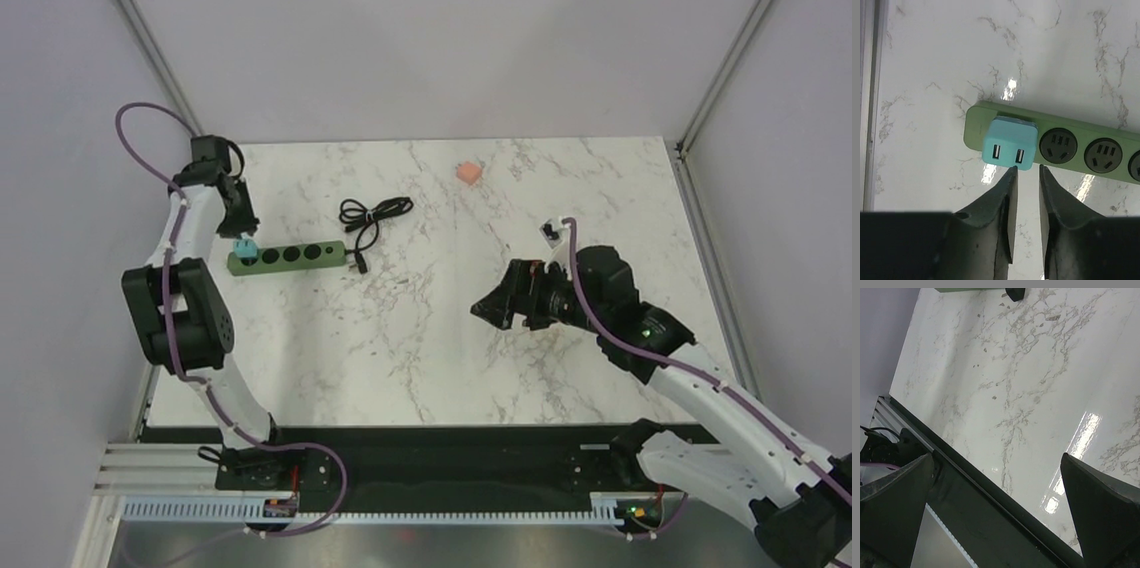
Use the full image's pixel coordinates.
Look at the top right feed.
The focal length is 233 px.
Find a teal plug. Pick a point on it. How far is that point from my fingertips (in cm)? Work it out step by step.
Where the fingertips would meet: pixel (1027, 171), depth: about 14.9 cm
Teal plug: pixel (1010, 143), depth: about 17.3 cm
Ahead = object depth - fingertip depth = 17.3 - 14.9 = 2.4 cm
Right of the fingertips: about -1.3 cm
Down from the fingertips: about -1.8 cm
Total distance = sqrt(ahead^2 + right^2 + down^2) = sqrt(2.4^2 + (-1.3)^2 + (-1.8)^2) = 3.3 cm
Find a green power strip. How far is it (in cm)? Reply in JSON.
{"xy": [1126, 142], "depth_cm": 22.0}
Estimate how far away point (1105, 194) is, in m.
0.276
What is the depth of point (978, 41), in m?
0.224
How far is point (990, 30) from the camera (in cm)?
22.0
